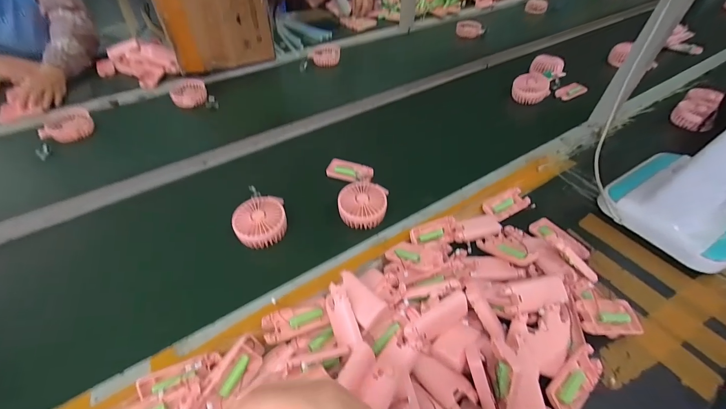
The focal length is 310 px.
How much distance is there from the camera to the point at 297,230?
2.146 feet

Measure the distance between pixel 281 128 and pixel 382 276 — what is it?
483mm

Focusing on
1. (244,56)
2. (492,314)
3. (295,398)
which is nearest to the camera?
(295,398)

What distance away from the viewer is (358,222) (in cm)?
54.7

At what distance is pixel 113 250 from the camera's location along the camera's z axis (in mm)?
613

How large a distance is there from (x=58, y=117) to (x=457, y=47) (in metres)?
1.28

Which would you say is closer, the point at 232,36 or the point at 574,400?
the point at 574,400

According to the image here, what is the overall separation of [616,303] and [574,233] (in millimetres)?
154

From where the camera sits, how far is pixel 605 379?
0.41 m

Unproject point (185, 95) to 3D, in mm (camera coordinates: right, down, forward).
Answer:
(-470, -288, 824)

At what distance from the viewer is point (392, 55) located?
1.32 meters

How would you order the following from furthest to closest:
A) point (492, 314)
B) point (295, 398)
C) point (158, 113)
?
point (158, 113) → point (492, 314) → point (295, 398)

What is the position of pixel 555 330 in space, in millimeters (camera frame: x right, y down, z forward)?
(250, 164, 404)

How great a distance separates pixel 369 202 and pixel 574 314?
34.7 cm

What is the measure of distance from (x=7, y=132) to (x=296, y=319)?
2.850 ft

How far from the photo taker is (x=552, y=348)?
1.308 ft

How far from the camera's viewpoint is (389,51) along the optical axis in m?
1.31

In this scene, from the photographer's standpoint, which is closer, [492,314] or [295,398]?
[295,398]

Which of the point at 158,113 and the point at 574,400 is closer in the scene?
the point at 574,400

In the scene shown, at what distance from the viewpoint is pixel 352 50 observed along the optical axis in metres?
1.36

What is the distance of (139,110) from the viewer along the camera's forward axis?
825 millimetres

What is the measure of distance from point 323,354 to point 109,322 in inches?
19.13

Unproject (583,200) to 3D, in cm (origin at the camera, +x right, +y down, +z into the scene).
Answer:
(42.2, -0.7, 59.5)
